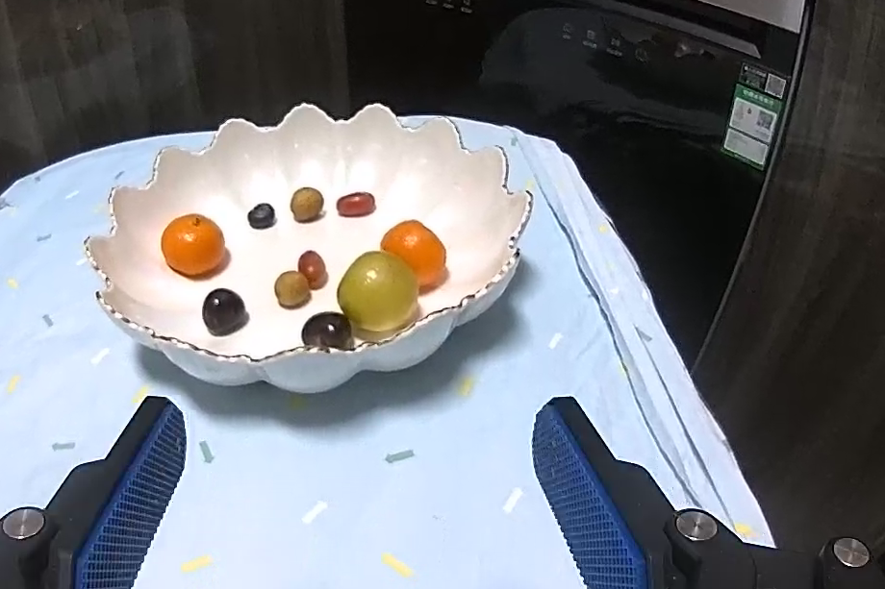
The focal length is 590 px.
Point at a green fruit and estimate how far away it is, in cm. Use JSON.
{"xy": [379, 289], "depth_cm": 33.6}
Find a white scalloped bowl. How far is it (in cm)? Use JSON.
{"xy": [417, 172], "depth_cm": 45.8}
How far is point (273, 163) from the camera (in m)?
0.486
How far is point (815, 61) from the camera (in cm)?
34.4
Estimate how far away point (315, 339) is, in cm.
33.9
